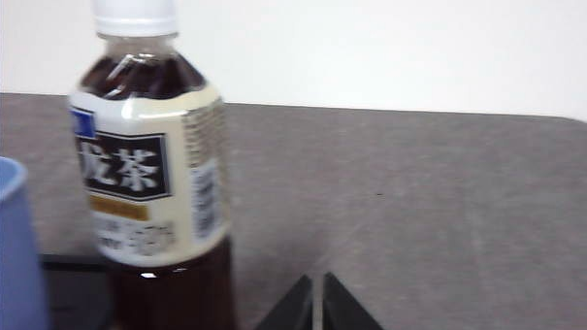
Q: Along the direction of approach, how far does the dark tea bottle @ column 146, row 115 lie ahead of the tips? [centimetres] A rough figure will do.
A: 6
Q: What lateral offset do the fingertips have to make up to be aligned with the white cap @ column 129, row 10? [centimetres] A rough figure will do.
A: 7 left
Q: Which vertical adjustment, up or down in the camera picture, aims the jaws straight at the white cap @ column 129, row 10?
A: up
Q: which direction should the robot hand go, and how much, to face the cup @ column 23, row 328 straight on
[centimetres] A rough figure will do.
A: 17 left, then 9 down
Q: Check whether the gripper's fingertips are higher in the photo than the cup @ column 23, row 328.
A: yes
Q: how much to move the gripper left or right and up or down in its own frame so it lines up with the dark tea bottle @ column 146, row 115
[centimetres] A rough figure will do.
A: 6 left, then 4 up
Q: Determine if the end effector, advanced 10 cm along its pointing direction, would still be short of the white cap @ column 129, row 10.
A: no
